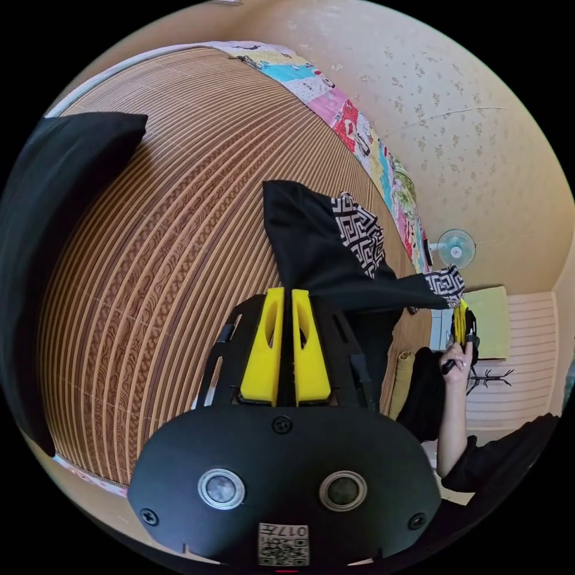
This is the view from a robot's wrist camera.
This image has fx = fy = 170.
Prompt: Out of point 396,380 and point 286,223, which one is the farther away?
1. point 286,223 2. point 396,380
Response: 2

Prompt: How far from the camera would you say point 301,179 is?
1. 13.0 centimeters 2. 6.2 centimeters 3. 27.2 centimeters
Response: 3

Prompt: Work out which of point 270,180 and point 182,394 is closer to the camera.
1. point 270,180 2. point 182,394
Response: 2

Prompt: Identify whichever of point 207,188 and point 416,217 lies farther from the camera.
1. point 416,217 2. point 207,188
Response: 1

